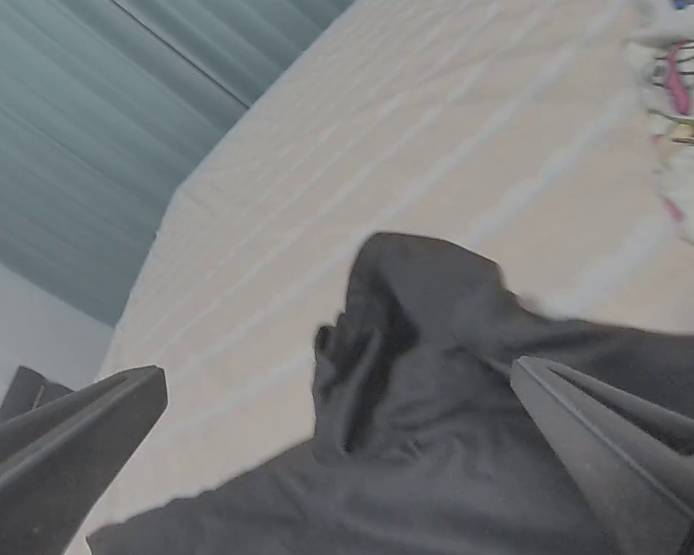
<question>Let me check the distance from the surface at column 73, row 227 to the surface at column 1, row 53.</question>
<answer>0.904m</answer>
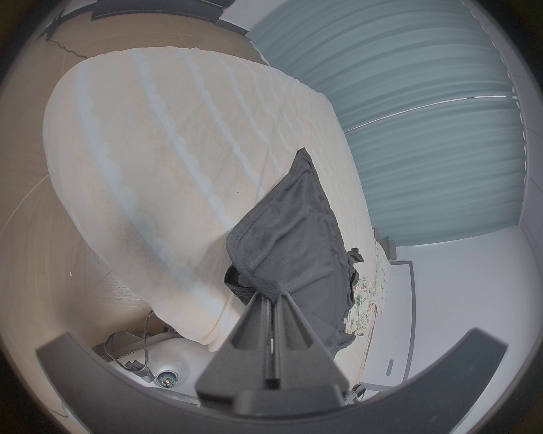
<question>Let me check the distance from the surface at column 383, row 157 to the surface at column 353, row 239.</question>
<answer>1.238m</answer>
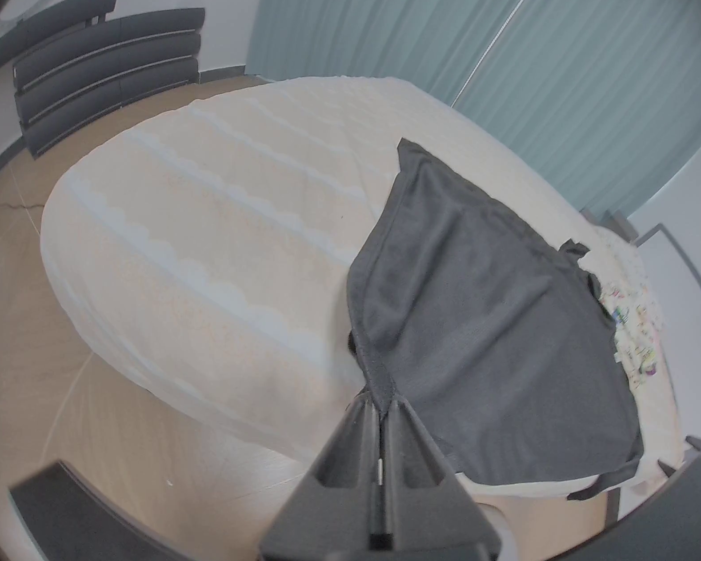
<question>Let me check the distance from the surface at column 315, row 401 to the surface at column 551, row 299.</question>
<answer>0.336m</answer>
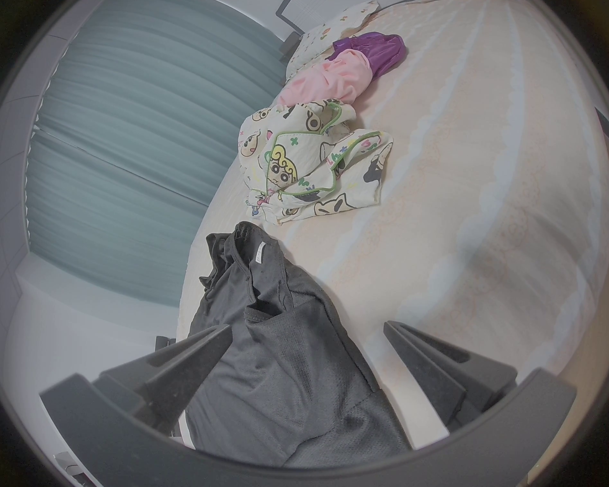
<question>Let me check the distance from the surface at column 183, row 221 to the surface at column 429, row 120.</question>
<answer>1.934m</answer>
